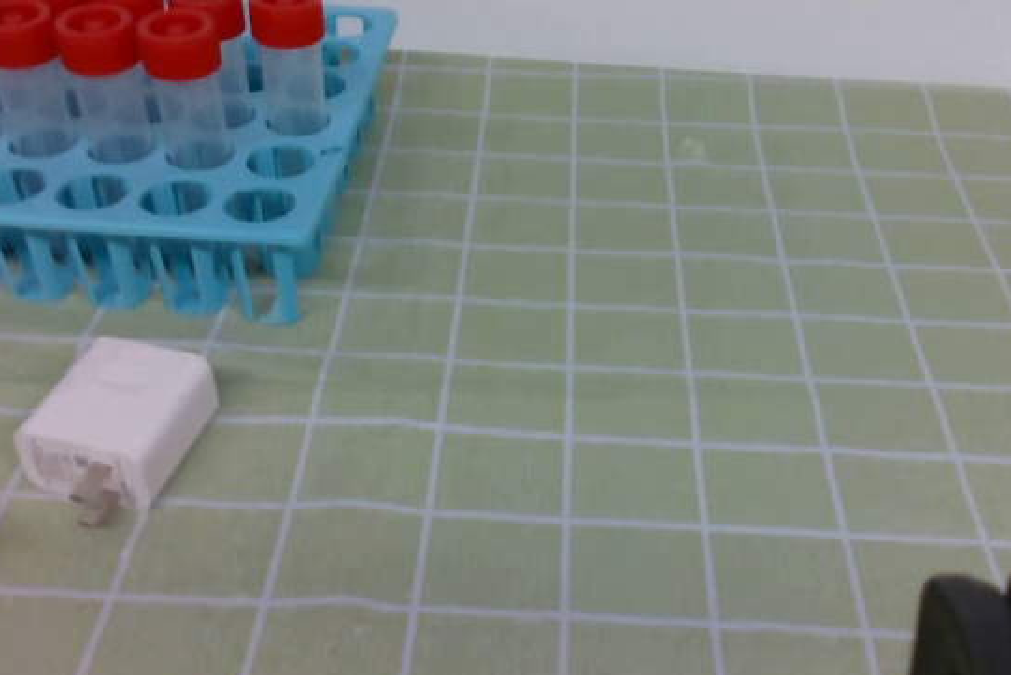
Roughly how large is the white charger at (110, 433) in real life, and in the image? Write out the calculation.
Real span ~ 6.0 cm
Edges: (63, 496), (173, 350)
Span in the image = sqrt((173 - 63)**2 + (496 - 350)**2) = 183 px
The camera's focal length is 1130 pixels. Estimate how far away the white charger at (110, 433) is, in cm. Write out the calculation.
Distance = focal length * real span / span in the image = 1130 * 6.0 / 183 = 37.0 cm
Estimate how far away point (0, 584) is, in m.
0.357
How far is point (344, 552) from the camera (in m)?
0.372
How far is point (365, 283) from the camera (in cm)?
47.7
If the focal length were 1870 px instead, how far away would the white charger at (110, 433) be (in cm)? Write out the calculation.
Distance = focal length * real span / span in the image = 1870 * 6.0 / 183 = 61.3 cm
